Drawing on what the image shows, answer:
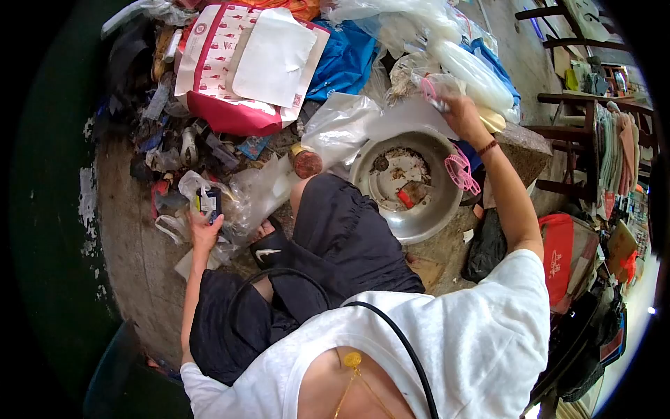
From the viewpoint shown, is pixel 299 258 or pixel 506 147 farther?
pixel 506 147

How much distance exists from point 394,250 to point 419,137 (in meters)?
0.305

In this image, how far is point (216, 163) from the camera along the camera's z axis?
539mm

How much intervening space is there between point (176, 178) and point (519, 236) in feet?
2.741

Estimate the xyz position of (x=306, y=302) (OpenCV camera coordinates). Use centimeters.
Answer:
(-4.3, 13.4, 28.1)

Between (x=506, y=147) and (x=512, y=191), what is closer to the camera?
(x=512, y=191)

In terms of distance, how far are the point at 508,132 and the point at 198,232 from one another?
2.954 feet

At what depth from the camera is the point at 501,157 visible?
0.890 ft

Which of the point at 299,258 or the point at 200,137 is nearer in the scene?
the point at 299,258

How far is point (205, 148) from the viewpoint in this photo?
0.513m

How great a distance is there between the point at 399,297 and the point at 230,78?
525 mm

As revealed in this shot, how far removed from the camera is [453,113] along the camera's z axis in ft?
1.017

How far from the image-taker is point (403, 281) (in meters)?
0.371

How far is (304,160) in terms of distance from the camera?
0.469 meters

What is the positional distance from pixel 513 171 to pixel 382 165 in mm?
383

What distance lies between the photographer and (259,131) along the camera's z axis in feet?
1.367

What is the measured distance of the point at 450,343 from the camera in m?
0.146

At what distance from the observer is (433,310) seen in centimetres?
19.2

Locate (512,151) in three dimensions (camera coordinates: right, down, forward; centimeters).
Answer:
(55.6, -17.8, 49.5)

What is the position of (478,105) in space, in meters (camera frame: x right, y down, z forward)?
(0.411, -0.298, 0.474)

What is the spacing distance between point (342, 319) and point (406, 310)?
0.081 metres
